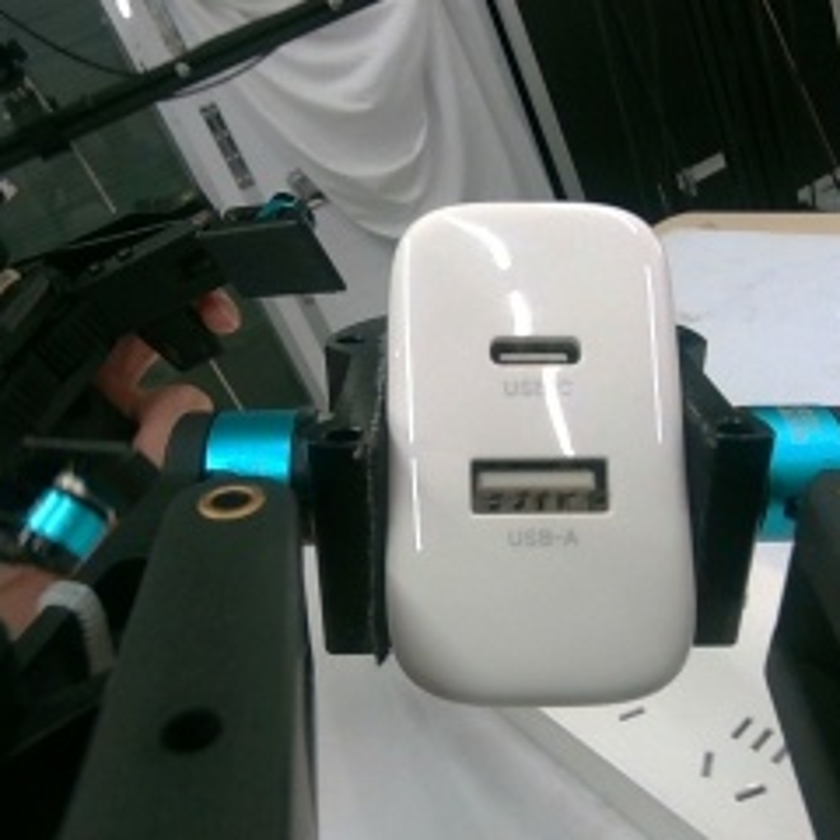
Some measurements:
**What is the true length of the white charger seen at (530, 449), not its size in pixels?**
I make the white charger seen at (530, 449) about 61 millimeters.

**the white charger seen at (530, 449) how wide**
My estimate is 34 millimeters.

